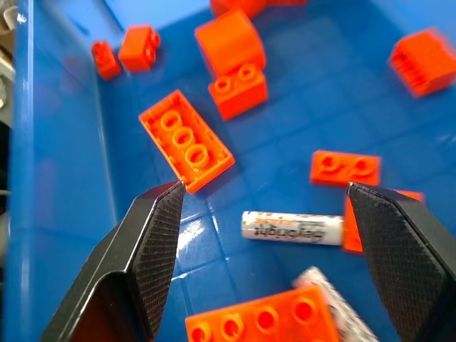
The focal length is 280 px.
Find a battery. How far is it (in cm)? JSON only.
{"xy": [320, 229], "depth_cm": 13.9}
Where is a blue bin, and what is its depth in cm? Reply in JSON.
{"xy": [339, 83], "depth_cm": 18.5}
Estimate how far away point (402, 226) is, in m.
0.069
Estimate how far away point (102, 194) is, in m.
0.175
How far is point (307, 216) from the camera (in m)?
0.144
